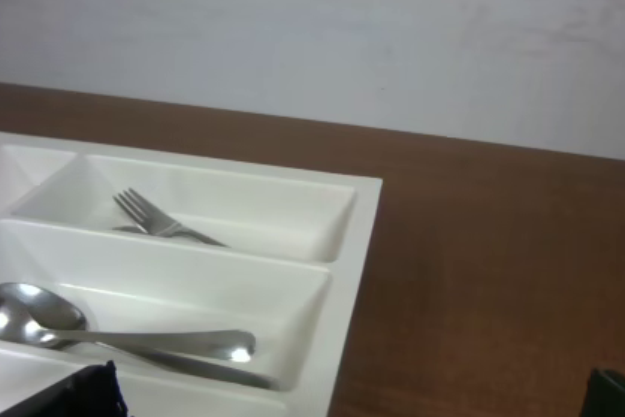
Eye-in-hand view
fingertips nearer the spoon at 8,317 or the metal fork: The spoon.
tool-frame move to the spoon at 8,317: 0.215 m left, 0.115 m down and 0.175 m forward.
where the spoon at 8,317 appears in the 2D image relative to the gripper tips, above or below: Above.
